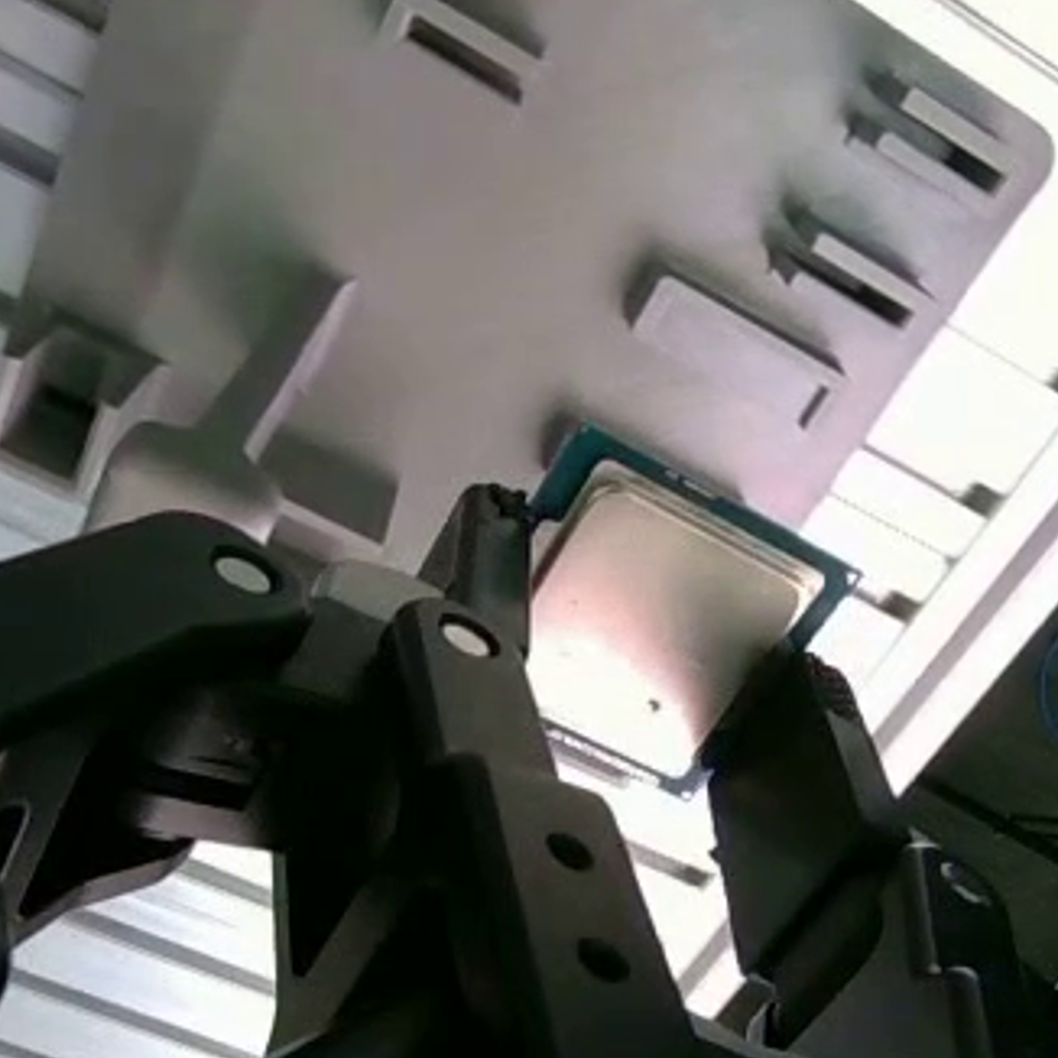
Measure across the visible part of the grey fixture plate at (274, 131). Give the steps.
Physical size ~ 24.5 cm
Edge pixels: (37, 256), (988, 256)
Apparent size = 988 - 37 = 951 px
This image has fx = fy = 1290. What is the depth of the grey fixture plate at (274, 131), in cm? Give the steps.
Distance = focal length * physical size / apparent size = 1290 * 24.5 / 951 = 33.2 cm
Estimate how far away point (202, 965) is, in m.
0.474
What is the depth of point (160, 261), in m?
0.331
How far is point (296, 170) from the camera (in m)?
0.318
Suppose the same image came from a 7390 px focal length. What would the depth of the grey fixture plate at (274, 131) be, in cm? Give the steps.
Distance = focal length * physical size / apparent size = 7390 * 24.5 / 951 = 190.4 cm
